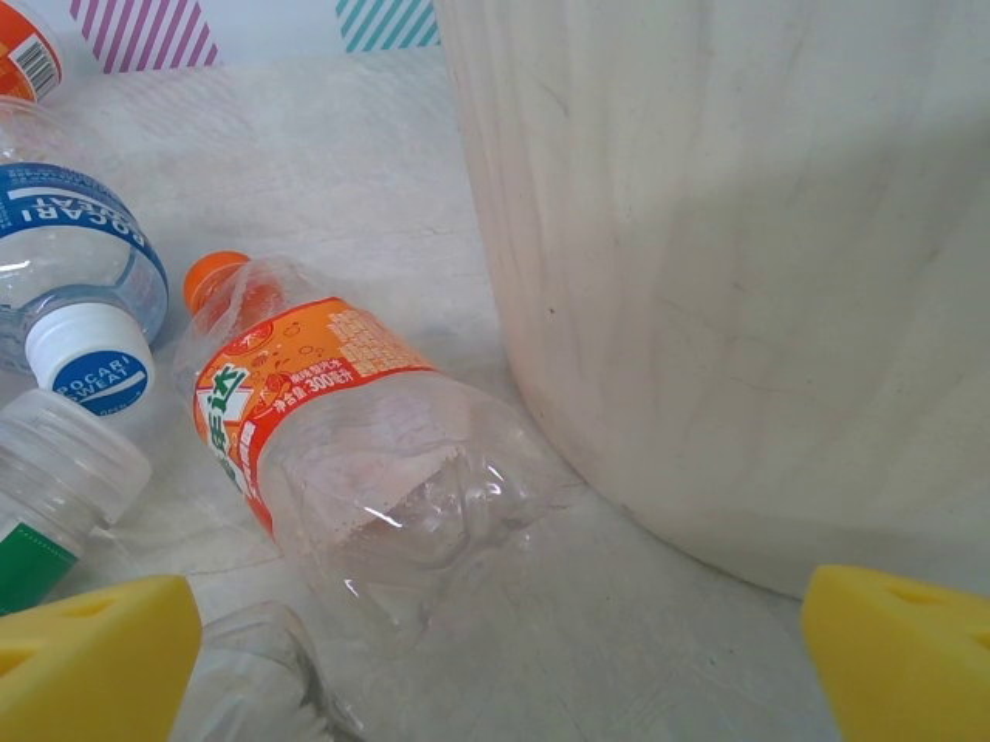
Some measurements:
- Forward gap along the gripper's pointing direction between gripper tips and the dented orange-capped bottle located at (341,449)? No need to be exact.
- 4 cm.
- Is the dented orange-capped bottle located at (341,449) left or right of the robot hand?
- Left.
